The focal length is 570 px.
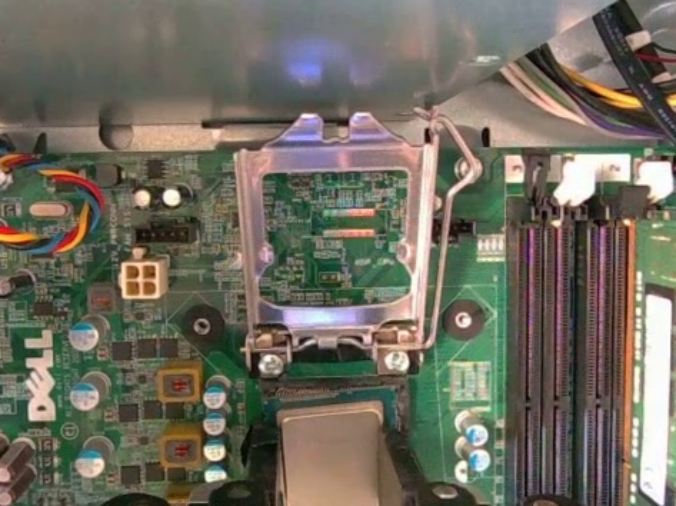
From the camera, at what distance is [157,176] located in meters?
0.156

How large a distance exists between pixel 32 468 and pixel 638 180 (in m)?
0.189

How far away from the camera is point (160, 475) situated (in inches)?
6.45

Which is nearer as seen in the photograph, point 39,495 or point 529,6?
point 529,6

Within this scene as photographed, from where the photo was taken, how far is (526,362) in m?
0.169

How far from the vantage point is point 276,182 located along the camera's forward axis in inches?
6.32

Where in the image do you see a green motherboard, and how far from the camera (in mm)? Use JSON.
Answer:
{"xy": [476, 383], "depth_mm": 172}

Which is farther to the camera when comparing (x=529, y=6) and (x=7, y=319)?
(x=7, y=319)

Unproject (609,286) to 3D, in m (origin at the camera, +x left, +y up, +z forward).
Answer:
(-0.077, -0.009, 0.165)

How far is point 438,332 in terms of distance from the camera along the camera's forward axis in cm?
17.0

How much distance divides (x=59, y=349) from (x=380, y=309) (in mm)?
93

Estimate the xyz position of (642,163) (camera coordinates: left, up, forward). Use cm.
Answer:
(-8.1, 2.4, 15.4)

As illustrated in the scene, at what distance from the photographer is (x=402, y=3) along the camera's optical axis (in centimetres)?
6.4

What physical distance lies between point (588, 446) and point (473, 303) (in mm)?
53

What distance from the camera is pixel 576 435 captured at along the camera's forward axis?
174 millimetres

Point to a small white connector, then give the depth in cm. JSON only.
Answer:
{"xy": [140, 276], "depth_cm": 14.6}

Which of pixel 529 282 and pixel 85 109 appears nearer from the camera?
pixel 85 109

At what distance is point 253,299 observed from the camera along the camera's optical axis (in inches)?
6.04

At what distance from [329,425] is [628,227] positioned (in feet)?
0.331
